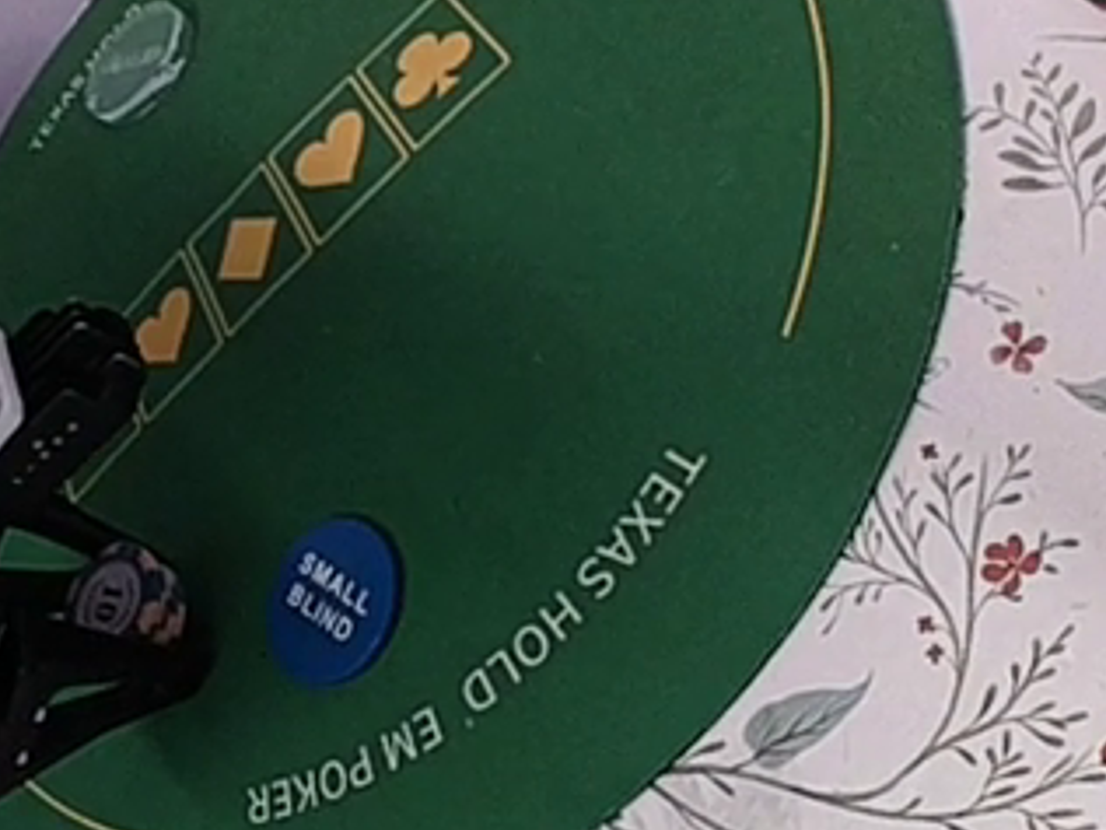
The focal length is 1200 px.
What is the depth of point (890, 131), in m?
0.268
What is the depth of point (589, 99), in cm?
32.8
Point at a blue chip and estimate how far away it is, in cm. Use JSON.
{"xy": [337, 590], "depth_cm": 33.8}
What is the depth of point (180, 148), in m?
0.448
